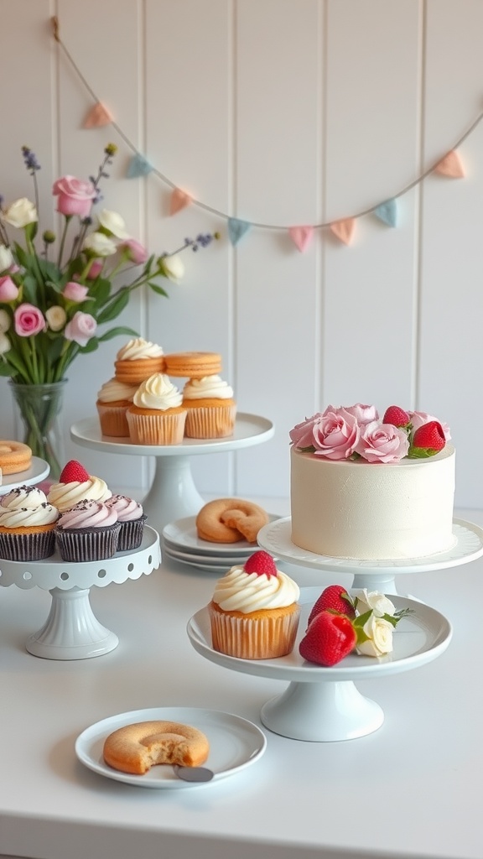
Please report the distance between the lens and the small round plate at 213,722.
1.39 m
Tell me the distance from the viewpoint to the white cupcake stand at 173,462.
2.03 m
How far is it from the white frosted cake at 371,485 over to the white cake stand at 334,685?
0.21 m
What's the camera depth reading for the white cake stand at 334,685?
1.39 m
Estimate depth: the white frosted cake.
1.51 m
Pixel 62,339: less than 0.9 m from camera?
No
